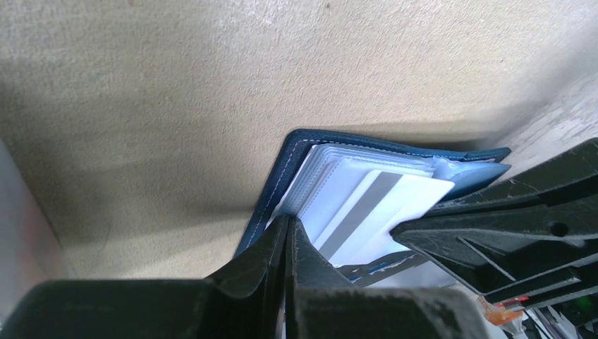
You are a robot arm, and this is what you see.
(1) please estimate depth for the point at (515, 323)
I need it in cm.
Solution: 87.0
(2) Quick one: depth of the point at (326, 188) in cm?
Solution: 13.7
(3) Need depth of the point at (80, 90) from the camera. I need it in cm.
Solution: 7.0
